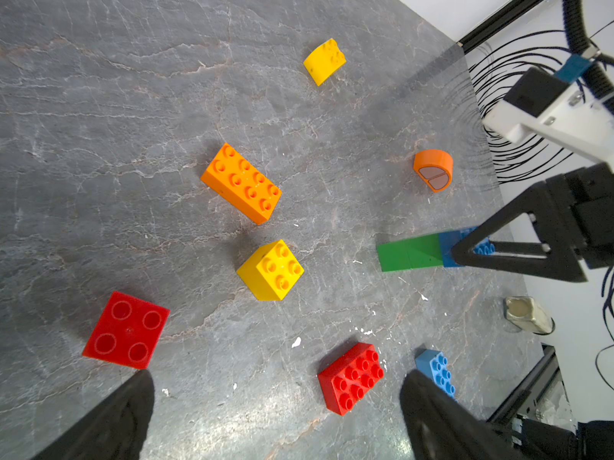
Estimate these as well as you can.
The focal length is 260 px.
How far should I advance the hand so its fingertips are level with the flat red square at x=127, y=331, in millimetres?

38 mm.

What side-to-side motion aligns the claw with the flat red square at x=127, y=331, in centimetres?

8.1 cm to the left.

